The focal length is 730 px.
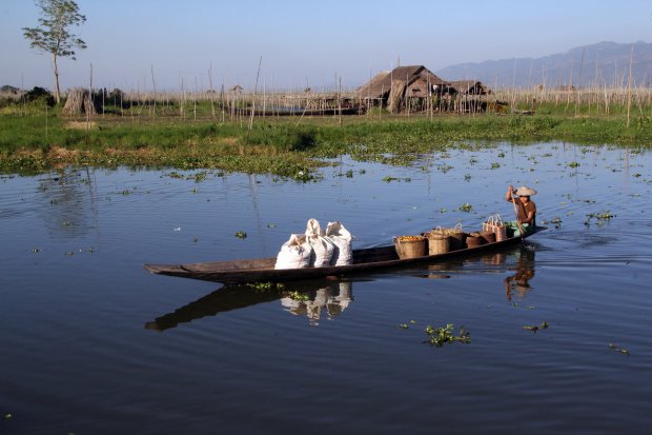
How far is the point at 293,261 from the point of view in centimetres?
885

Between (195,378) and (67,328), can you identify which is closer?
(195,378)

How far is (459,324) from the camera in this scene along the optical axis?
752cm

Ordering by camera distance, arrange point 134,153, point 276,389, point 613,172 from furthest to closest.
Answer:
1. point 134,153
2. point 613,172
3. point 276,389

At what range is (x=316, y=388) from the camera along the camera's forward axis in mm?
5992

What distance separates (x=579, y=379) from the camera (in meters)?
6.01

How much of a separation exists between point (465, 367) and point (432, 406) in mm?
808

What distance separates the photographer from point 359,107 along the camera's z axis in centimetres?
4309

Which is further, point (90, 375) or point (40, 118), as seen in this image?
point (40, 118)

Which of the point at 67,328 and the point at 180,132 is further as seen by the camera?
the point at 180,132

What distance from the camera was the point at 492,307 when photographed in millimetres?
8164

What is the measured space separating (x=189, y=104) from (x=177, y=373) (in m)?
41.5

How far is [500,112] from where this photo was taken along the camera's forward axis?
4300 centimetres

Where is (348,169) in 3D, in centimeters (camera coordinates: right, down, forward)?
(65, -139, 2088)

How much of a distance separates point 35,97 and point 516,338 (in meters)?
37.1

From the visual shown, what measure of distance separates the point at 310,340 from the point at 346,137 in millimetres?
21497

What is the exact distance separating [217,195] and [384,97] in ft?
98.2

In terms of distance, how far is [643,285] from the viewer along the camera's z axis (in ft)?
28.8

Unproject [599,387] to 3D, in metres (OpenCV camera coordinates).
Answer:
(2.22, 1.37, 5.88)

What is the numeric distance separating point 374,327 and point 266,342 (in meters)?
1.17

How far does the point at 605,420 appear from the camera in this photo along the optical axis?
17.6ft

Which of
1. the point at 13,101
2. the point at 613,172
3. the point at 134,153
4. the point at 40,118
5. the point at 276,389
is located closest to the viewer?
the point at 276,389

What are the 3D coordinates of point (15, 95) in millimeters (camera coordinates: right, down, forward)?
(-17809, -6991, 41625)
